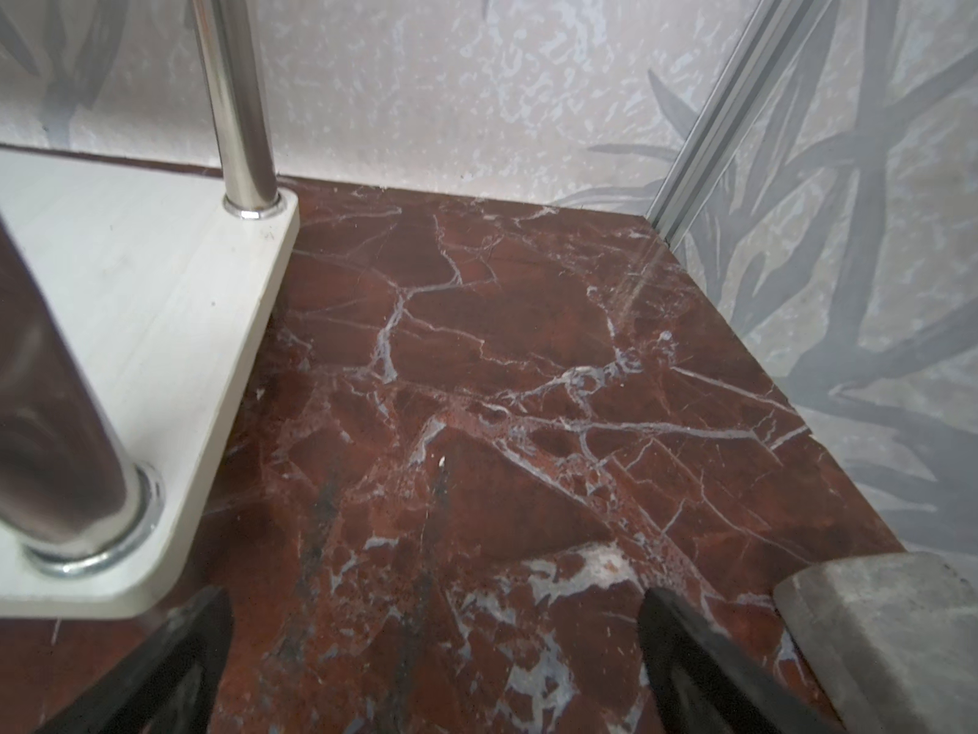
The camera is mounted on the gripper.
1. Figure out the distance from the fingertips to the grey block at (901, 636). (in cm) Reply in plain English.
The grey block at (901, 636) sits 19.0 centimeters from the gripper's fingertips.
